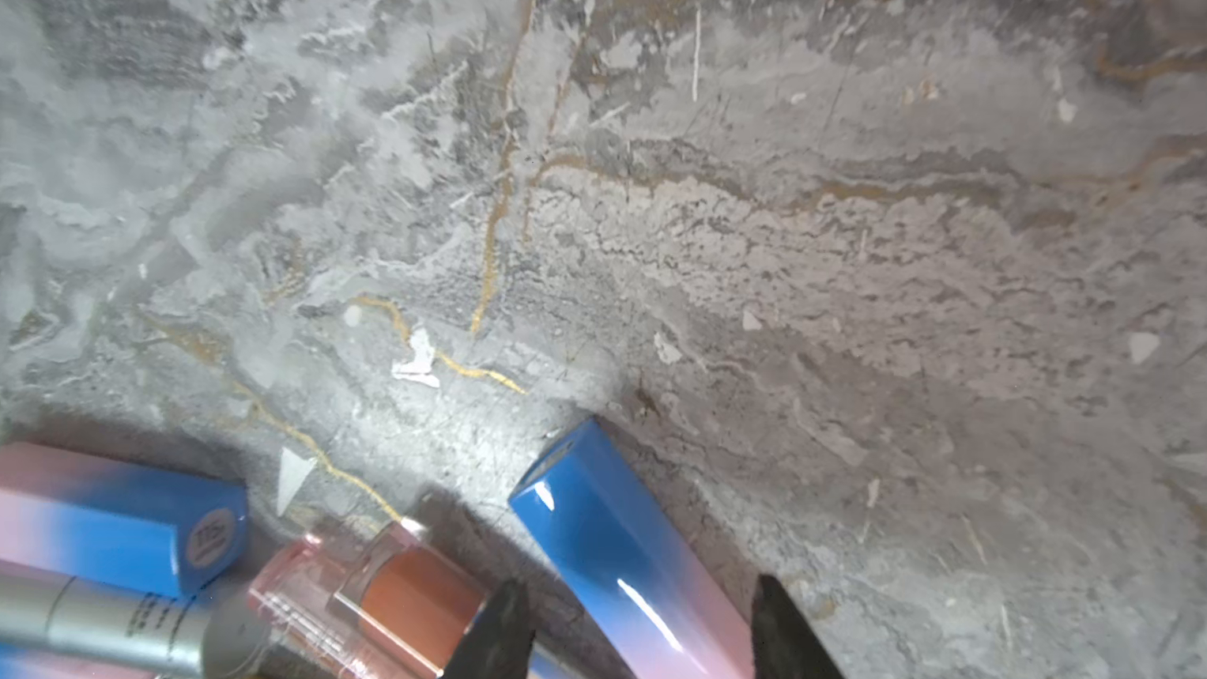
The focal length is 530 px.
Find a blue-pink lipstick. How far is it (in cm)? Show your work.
Pixel: (614, 546)
Endpoints: (604, 634), (700, 562)
Span in the image = √((700 - 604)² + (634 - 562)²) = 120 px
Physical span ≈ 2.5 cm
Depth = focal length × physical span / span in the image = 530 × 2.5 / 120 = 11.0 cm
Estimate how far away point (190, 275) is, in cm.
13.5
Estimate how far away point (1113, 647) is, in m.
0.117
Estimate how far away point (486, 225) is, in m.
0.122
